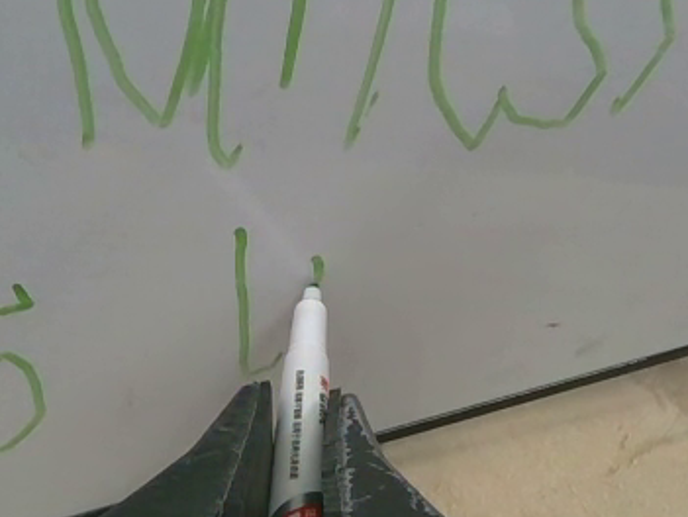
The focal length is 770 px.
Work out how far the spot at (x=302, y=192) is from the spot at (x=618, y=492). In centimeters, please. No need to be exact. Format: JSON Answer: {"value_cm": 18}
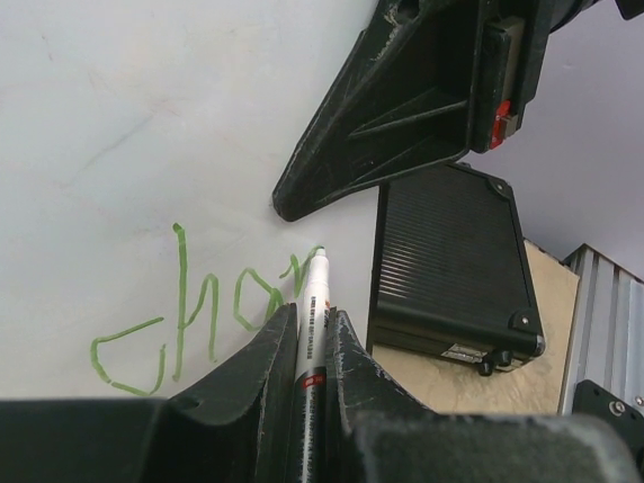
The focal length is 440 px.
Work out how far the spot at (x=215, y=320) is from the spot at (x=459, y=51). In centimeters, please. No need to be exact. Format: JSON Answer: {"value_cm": 14}
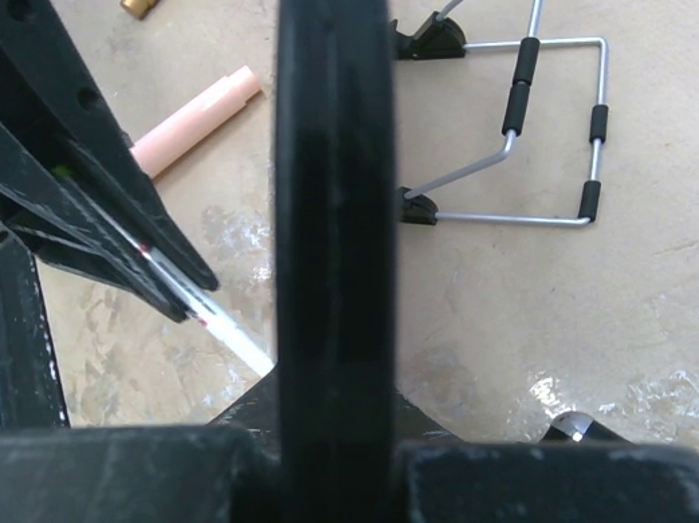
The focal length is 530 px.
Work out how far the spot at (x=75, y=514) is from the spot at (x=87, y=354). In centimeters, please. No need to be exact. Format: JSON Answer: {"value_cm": 46}
